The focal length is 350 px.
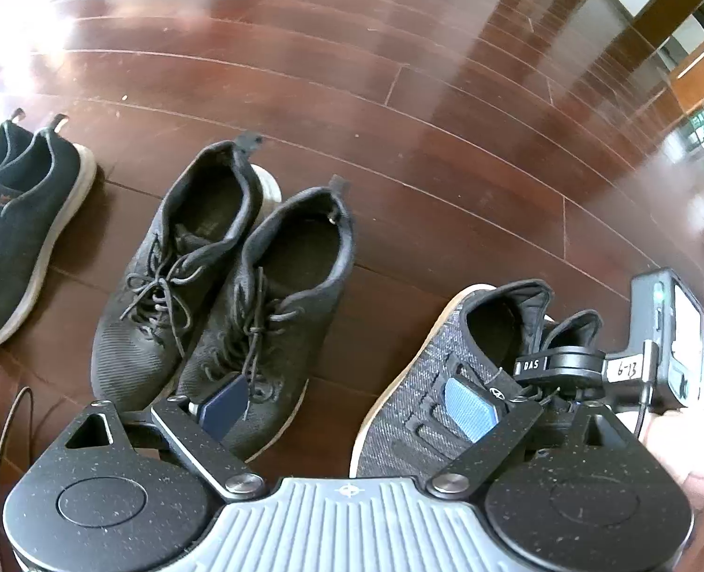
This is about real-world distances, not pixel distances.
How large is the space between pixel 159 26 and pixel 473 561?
29.09 inches

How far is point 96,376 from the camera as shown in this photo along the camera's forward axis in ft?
0.83

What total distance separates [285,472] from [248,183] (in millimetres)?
264

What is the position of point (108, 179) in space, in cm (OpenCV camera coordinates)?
(-29.5, -13.2, 34.1)

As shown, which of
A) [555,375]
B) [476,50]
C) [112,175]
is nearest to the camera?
[555,375]

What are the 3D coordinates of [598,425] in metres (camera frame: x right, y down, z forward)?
(0.069, 0.038, 0.075)

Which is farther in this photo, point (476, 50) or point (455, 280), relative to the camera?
point (476, 50)

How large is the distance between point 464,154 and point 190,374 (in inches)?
16.99

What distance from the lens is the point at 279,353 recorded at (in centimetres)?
27.6

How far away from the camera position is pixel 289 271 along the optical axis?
291mm

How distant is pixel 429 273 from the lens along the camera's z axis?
0.39 m

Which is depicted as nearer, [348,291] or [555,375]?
[555,375]

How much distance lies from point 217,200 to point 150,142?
19.2cm

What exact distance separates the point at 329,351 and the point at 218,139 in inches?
11.21

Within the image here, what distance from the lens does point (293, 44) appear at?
0.46m

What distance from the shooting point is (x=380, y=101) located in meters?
0.45

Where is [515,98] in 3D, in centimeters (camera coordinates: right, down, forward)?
(30.0, -34.8, 53.5)

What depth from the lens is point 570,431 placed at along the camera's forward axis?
0.07m

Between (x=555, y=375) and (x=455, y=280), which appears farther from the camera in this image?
(x=455, y=280)

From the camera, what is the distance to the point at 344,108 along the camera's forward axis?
437mm

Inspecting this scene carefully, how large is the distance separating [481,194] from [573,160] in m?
0.27

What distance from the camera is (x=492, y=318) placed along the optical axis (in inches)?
12.75

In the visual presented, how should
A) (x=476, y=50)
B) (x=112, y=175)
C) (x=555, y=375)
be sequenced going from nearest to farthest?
(x=555, y=375)
(x=112, y=175)
(x=476, y=50)
